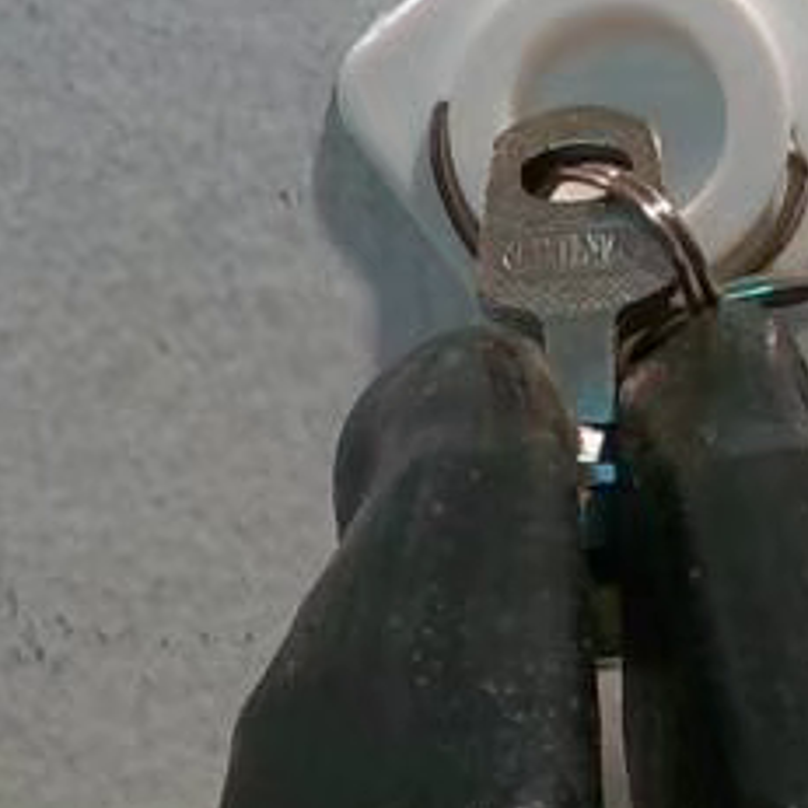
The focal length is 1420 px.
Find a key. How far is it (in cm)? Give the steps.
Location: (578, 274)
Edge pixels: (480, 281), (673, 281)
Span in pixels = 673 − 480 = 193 px
Physical span ≈ 1.6 cm
Distance from the camera = focal length × physical span ÷ span in pixels = 1420 × 1.6 ÷ 193 = 11.8 cm
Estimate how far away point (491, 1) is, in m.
0.12
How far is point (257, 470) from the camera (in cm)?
14.2
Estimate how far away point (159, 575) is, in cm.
14.7
